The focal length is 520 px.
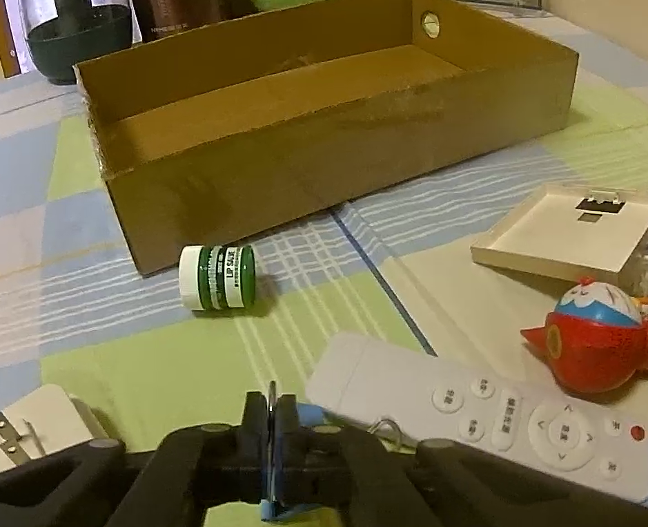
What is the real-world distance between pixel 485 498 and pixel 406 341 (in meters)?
0.158

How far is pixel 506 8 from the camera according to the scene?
599mm

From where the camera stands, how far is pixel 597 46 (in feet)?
1.702

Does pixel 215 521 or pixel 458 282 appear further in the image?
pixel 458 282

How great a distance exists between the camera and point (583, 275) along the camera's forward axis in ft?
0.697

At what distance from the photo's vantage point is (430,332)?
23.2cm

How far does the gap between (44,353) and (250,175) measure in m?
0.137

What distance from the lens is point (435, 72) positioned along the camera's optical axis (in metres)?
0.446

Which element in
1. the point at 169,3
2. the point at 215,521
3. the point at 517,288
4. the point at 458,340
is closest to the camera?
the point at 215,521

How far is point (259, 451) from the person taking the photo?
0.344ft

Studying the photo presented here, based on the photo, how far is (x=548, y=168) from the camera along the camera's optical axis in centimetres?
32.6

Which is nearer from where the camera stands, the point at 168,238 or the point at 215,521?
the point at 215,521

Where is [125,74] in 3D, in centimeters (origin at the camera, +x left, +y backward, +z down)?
(16.1, -38.6, -15.8)

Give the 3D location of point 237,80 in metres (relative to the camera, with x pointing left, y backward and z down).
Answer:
(0.075, -0.437, -0.164)

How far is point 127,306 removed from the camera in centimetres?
25.0

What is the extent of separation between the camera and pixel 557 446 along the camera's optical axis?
6.69 inches

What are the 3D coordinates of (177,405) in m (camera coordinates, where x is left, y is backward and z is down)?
(0.061, -0.206, 0.060)

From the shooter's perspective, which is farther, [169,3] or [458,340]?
[169,3]

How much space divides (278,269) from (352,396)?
98 millimetres

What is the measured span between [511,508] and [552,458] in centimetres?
11.9

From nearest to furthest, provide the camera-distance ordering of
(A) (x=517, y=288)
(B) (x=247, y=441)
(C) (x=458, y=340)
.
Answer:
(B) (x=247, y=441) → (C) (x=458, y=340) → (A) (x=517, y=288)

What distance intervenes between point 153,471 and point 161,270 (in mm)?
199

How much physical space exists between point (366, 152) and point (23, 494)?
0.820ft
